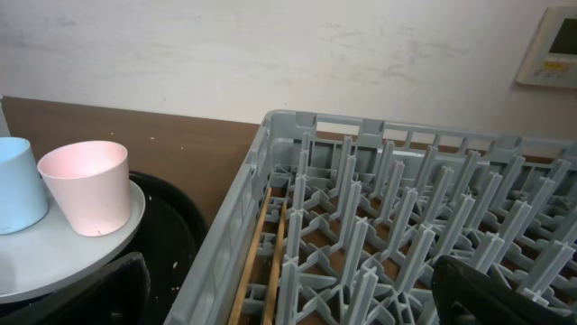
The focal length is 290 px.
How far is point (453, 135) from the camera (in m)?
0.412
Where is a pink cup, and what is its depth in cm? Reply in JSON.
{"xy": [83, 168], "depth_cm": 32.0}
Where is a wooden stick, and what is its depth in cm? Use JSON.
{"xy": [239, 299], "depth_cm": 24.8}
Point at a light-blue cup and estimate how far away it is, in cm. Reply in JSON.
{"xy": [22, 195], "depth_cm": 30.4}
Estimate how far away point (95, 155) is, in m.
0.322
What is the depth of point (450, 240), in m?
0.302
